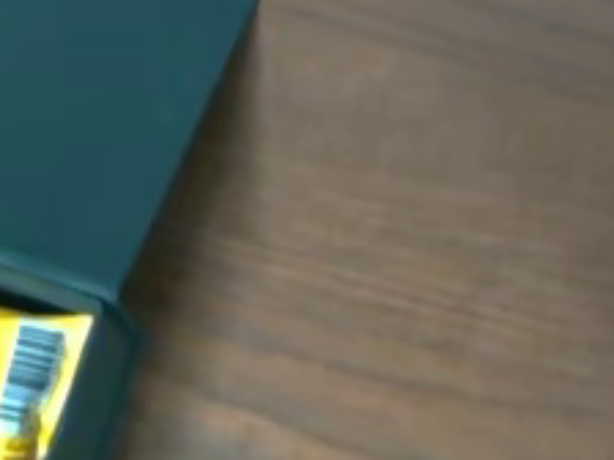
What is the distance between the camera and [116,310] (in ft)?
0.974

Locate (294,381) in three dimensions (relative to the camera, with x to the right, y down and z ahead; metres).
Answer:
(-0.007, 0.061, 0.367)

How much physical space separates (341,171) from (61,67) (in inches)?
5.00

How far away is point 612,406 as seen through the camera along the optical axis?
373 mm

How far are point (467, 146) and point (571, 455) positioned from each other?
13.1cm

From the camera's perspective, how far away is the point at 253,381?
36.6 cm

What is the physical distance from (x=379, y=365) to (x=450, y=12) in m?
0.162

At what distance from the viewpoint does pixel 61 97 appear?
34.3 cm

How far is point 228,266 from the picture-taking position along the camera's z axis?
37.8 cm

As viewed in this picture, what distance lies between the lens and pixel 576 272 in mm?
386

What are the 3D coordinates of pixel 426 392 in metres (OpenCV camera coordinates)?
(0.045, 0.065, 0.370)

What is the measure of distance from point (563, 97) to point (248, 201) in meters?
0.142

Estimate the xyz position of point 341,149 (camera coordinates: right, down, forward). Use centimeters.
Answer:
(1.3, -3.5, 39.4)

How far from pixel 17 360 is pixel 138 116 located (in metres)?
0.104

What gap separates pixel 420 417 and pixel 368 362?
2.9 centimetres

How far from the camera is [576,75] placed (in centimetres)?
40.9

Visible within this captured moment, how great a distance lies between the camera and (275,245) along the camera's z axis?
15.02 inches

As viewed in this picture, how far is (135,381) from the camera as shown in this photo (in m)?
0.363
